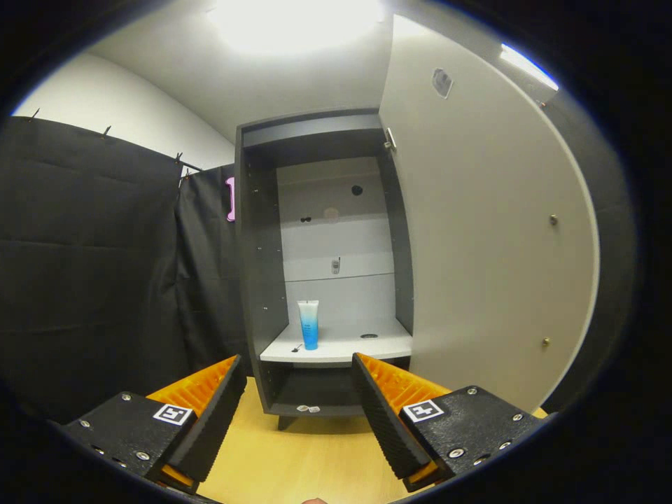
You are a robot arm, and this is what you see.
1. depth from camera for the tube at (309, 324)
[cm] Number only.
45.8
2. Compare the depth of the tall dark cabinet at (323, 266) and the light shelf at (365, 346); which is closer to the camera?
light shelf
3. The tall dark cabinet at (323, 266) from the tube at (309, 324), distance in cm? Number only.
26.6
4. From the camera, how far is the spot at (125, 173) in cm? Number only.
71.1
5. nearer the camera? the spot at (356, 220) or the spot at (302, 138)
spot at (302, 138)
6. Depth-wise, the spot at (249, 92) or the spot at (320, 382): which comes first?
spot at (320, 382)
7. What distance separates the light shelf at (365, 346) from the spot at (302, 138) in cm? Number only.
58.2
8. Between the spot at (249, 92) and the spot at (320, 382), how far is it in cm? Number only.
257.9
